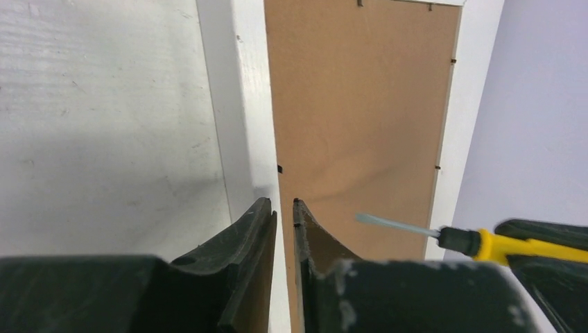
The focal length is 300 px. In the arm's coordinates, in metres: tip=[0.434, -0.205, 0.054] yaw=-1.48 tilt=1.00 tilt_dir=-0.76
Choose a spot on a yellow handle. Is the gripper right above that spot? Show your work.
Yellow handle: at (498, 246)
Going straight down, the gripper lands at: (242, 189)
Error right in the picture ≈ 0.080 m
Error up in the picture ≈ -0.026 m
Picture right, in the arm's axes = (cos(yaw), sin(yaw)) = (cos(-1.48), sin(-1.48)) = (0.091, -0.996)
Picture up, in the arm's axes = (-sin(yaw), cos(yaw)) = (0.996, 0.091)
Move = error right * picture right + error up * picture up = 0.080 * (0.091, -0.996) + (-0.026) * (0.996, 0.091) = (-0.019, -0.082) m
New position = tip + move = (0.434, -0.205) + (-0.019, -0.082) = (0.415, -0.287) m
Distance to move = sqrt((-0.019)^2 + (-0.082)^2) = 0.084 m
Lined up (within 0.02 m)? 0.084 >= 0.02, so no
